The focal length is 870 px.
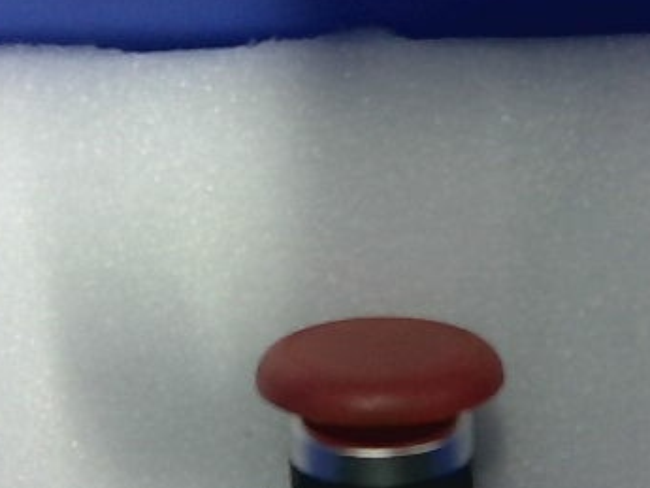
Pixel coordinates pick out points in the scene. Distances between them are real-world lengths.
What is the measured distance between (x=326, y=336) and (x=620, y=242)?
0.181ft

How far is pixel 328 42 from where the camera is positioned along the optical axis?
15.1 cm

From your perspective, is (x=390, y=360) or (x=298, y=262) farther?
(x=298, y=262)

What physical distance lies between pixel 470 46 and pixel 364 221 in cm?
3.5

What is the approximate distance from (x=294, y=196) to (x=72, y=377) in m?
0.052

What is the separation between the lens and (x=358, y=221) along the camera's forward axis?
0.154 metres

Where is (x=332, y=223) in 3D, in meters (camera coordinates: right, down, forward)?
(0.001, -0.004, 0.155)

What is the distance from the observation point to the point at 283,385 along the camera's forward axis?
13.1cm

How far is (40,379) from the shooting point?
0.159 metres

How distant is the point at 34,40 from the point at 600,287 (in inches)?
4.32

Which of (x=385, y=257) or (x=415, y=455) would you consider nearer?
(x=415, y=455)

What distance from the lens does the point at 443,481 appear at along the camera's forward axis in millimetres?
131

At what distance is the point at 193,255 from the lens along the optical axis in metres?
0.156

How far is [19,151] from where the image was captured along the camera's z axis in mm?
154

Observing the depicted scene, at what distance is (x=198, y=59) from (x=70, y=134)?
2.6 centimetres

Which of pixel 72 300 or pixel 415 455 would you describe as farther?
pixel 72 300

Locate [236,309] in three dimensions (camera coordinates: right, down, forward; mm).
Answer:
(-16, 12, 157)

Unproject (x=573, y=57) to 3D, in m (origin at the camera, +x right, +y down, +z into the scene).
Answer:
(0.043, -0.032, 0.150)

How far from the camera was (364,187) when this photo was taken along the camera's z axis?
154 millimetres

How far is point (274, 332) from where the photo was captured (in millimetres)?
158

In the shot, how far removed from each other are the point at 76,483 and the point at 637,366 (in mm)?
104
